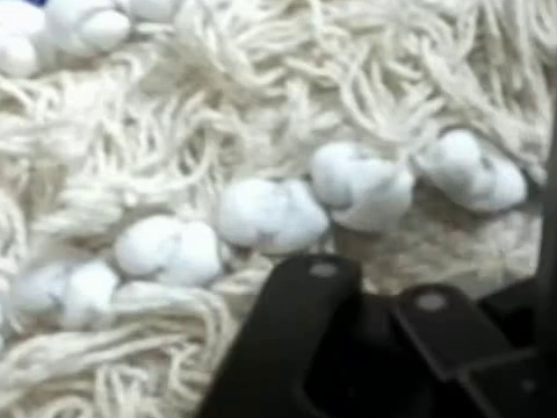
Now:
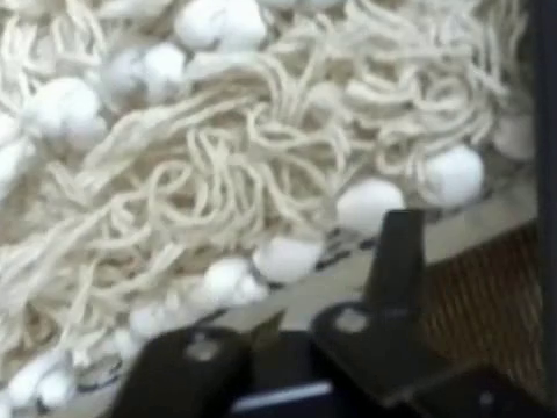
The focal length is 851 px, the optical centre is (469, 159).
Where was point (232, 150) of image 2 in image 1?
[145, 394]
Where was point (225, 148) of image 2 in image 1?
[138, 391]
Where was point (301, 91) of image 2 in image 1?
hidden
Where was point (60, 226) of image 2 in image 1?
out of view
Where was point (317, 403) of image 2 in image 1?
on the gripper
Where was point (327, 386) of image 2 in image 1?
on the gripper
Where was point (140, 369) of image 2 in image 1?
on the gripper
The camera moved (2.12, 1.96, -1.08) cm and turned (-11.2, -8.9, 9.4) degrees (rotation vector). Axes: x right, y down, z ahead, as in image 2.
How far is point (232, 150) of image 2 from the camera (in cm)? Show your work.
Same point in image 1: (145, 394)
Lens distortion: small
Corrected for the turn = (145, 394) rotated by (11.2, 8.9, -9.4) degrees = (324, 252)
Parallax in y = 252 − 150 = 102 px
Pixels from centre = 252 − 159 = 93 px
Depth = (focal length × move down − pixels from centre × move ahead) / parallax = (851 × 1.96 − 93 × (-1.08)) / 102 = (1667.96 − (-100.44)) / 102 = 1768.4 / 102 = 17.3 cm
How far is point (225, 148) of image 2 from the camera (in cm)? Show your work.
Same point in image 1: (138, 391)
Lens distortion: small
Corrected for the turn = (138, 391) rotated by (11.2, 8.9, -9.4) degrees = (317, 250)
Parallax in y = 250 − 148 = 102 px
Pixels from centre = 250 − 159 = 91 px
Depth = (focal length × move down − pixels from centre × move ahead) / parallax = (851 × 1.96 − 91 × (-1.08)) / 102 = (1667.96 − (-98.28)) / 102 = 1766.24 / 102 = 17.3 cm
